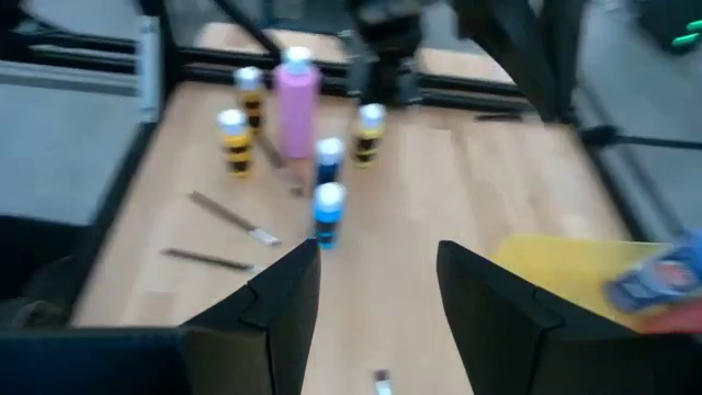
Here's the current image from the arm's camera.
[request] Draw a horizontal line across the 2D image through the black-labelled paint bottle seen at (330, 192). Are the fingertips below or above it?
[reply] below
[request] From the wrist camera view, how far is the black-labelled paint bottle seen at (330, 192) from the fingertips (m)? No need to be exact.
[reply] 0.28
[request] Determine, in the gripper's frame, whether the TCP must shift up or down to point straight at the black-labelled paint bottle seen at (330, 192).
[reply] down
